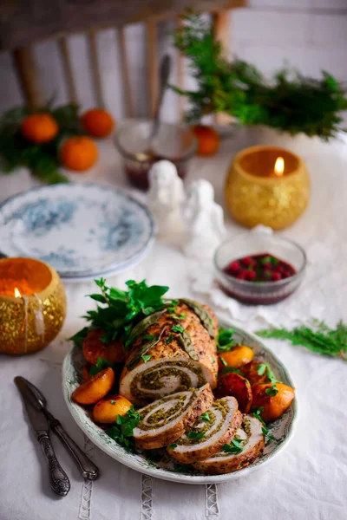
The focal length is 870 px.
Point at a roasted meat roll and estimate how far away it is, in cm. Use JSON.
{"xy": [171, 354], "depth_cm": 99.5}
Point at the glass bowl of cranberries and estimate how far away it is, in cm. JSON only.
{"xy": [259, 268], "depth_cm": 124.9}
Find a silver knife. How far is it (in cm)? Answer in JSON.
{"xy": [44, 439], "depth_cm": 99.7}
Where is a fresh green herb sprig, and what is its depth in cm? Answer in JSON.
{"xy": [122, 309], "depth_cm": 106.0}
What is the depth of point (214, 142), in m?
1.577
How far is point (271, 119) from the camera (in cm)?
143.6
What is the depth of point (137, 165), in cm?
145.9
